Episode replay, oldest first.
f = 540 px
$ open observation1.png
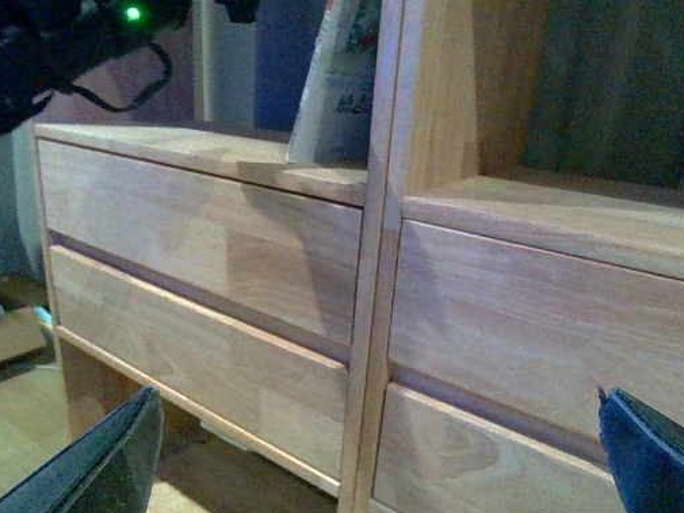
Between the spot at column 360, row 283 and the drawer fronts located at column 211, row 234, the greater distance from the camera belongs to the drawer fronts located at column 211, row 234.
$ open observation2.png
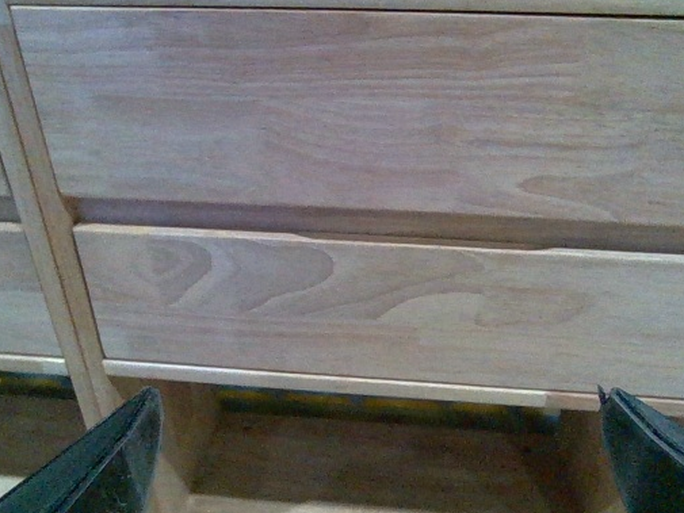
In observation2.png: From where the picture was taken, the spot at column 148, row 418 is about 92 millimeters away.
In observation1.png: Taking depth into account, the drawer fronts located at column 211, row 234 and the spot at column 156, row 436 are 502 millimeters apart.
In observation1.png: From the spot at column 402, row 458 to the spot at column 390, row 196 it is 243 millimeters.
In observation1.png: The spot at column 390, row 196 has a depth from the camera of 440 millimeters.
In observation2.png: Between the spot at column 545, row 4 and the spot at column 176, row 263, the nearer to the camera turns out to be the spot at column 545, row 4.
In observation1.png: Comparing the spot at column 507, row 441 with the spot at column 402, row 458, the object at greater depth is the spot at column 402, row 458.
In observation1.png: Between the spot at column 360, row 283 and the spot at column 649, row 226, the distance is 227 millimeters.
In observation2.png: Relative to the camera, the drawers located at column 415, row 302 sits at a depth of 421 millimeters.
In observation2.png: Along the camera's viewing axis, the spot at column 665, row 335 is 415 millimeters out.
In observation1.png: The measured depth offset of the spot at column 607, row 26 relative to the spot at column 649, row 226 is 272 millimeters.
